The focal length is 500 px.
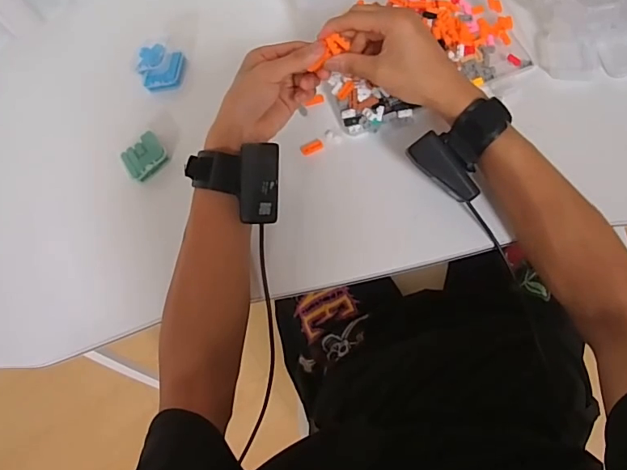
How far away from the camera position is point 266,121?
1.505ft

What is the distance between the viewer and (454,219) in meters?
0.45

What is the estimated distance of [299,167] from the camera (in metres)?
0.51

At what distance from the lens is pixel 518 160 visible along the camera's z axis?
37.8 cm

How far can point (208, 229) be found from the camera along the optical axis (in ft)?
1.44

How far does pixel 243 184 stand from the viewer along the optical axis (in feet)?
1.40

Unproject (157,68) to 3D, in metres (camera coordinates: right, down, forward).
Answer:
(-0.197, -0.205, 0.576)

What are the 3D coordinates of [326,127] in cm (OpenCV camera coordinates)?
(1.4, -11.1, 50.7)

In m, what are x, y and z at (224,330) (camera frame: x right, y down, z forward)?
(-0.079, 0.088, 0.438)

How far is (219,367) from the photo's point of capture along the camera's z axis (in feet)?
1.41

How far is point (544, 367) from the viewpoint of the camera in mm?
469

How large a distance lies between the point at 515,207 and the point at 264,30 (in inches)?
15.18

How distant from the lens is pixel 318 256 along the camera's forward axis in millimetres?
487
